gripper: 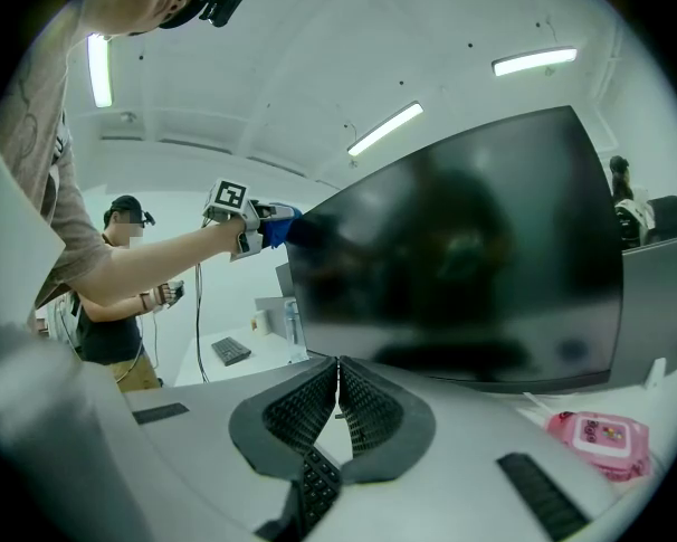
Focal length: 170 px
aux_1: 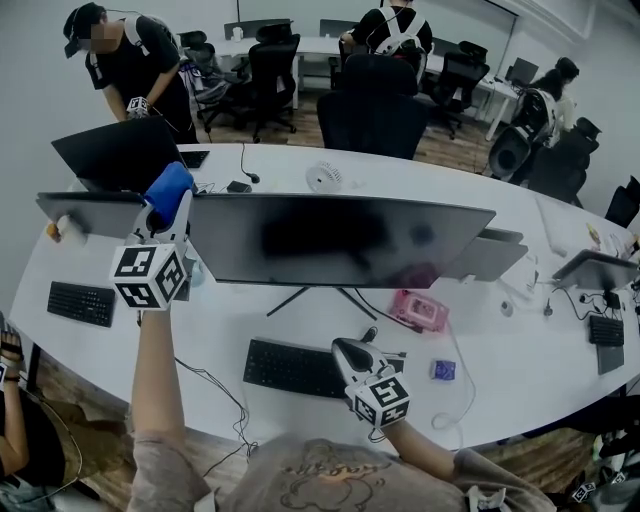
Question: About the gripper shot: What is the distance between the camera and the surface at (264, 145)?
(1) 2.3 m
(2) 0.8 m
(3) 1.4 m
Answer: 1

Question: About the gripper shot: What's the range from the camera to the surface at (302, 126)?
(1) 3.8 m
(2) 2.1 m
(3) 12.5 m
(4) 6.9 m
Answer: 2

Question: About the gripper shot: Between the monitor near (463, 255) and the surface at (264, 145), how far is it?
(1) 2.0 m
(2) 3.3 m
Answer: 2

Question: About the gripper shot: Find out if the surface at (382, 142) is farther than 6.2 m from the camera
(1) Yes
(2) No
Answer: 2

